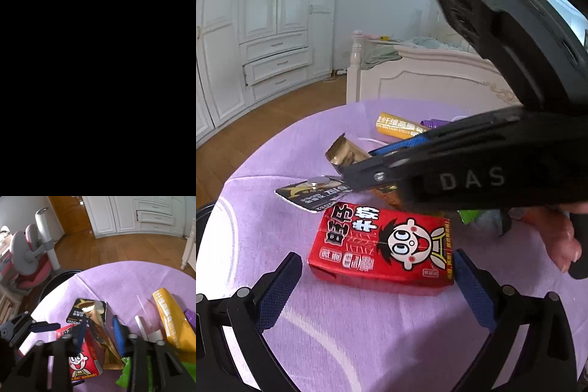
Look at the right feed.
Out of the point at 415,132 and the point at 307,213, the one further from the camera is the point at 415,132.
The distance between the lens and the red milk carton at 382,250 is 10.7 centimeters.
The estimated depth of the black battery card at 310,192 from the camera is 12.0 centimeters.
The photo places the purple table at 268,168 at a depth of 16.0 centimeters.
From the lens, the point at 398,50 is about 81.2 centimeters away.
